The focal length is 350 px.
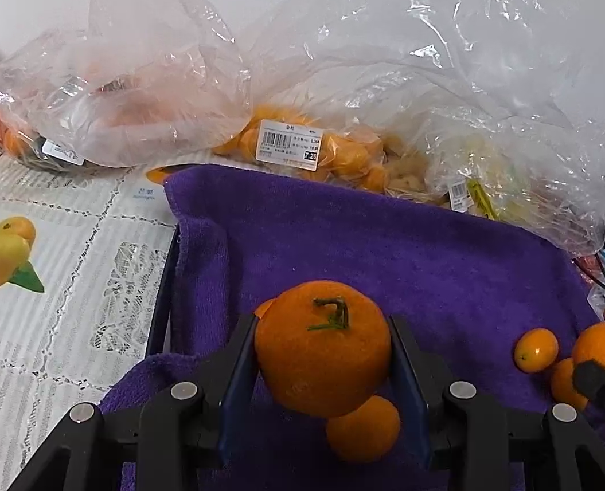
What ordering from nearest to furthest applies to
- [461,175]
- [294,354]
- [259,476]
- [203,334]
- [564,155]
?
[294,354], [259,476], [203,334], [564,155], [461,175]

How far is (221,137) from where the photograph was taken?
190 millimetres

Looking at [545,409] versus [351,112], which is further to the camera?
[351,112]

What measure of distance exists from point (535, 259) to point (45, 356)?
1.268ft

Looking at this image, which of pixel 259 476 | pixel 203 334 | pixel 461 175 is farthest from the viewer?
pixel 461 175

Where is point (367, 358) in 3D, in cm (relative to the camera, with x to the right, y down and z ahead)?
(1.8, 3.3, 9.7)

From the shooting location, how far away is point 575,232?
0.892 feet

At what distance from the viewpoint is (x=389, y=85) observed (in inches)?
9.46

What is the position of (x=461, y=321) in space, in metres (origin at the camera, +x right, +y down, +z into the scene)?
(0.112, 0.055, 0.228)

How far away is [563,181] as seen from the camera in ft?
0.841

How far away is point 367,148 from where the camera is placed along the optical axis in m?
0.304

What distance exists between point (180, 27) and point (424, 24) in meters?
0.130

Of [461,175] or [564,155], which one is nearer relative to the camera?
[564,155]

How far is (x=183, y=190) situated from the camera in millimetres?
201

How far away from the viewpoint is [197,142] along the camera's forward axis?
19.3 cm

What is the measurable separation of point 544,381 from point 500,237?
0.136 metres

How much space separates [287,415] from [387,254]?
0.147 meters

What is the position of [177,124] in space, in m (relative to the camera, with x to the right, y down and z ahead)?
(-0.077, -0.073, 0.197)

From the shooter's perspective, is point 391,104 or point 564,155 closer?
point 564,155

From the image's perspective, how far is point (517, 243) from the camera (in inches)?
11.25

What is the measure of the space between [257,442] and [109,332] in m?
0.094

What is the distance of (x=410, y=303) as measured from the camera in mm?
230

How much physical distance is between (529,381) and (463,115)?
0.699 ft
